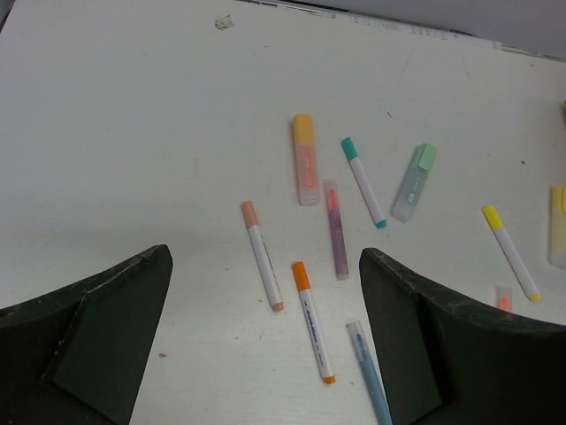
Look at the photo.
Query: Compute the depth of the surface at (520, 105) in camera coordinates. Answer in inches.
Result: I'd estimate 20.9 inches.
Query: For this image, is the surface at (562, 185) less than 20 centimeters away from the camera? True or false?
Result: False
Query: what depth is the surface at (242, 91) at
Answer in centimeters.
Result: The depth is 45.2 centimeters.
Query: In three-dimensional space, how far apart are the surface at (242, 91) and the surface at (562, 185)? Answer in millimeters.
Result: It's about 465 millimeters.
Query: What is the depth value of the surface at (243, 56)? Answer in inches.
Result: Roughly 18.7 inches.
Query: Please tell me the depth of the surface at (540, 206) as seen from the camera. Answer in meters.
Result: The camera is 0.465 meters from the surface at (540, 206).
